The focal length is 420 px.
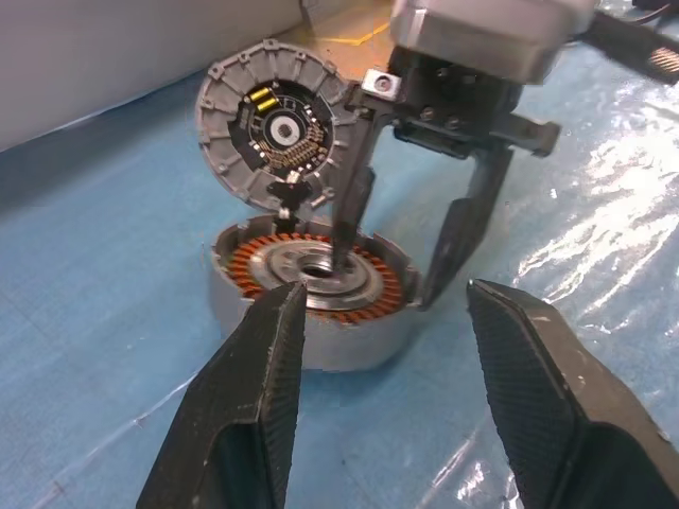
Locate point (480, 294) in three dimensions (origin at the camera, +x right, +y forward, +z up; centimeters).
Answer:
(3.3, 9.8, -0.7)

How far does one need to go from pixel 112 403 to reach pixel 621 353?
0.753 ft

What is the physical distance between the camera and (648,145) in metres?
0.28

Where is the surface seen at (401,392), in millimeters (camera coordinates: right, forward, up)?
(25, 175, -55)

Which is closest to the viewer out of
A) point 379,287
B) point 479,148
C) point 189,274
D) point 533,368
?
point 533,368

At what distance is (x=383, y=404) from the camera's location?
0.563ft

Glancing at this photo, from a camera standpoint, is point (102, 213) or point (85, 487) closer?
point (85, 487)

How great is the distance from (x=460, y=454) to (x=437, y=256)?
0.251 ft

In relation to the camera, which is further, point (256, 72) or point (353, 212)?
point (256, 72)

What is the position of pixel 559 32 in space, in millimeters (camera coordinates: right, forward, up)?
(59, 110, 62)

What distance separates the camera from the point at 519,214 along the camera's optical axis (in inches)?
9.81

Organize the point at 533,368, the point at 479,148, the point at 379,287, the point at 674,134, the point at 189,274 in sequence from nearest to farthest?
the point at 533,368 < the point at 479,148 < the point at 379,287 < the point at 189,274 < the point at 674,134

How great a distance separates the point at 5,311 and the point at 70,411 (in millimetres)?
111

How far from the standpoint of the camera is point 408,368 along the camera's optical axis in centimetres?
18.2

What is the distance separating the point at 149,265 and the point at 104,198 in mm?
120

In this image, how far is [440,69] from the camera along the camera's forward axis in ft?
0.48

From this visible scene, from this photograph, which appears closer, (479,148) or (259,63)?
(479,148)

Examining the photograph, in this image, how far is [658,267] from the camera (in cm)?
20.6

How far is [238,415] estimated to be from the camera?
0.201 feet

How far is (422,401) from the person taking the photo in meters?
0.17

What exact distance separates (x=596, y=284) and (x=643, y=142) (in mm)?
152

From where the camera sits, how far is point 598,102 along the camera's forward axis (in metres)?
0.34

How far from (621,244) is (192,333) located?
0.758 feet
